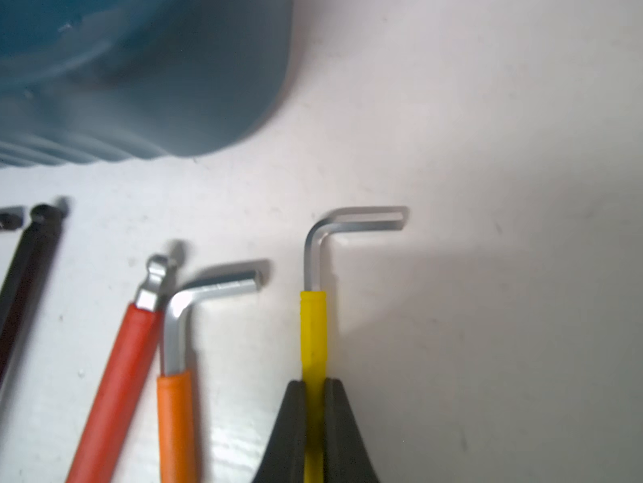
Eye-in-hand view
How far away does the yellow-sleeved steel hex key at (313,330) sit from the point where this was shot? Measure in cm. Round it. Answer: 9
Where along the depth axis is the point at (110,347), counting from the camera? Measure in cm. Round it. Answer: 11
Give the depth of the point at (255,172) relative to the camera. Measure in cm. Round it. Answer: 11
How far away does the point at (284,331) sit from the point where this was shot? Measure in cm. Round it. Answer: 10
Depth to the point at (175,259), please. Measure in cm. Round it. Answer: 11
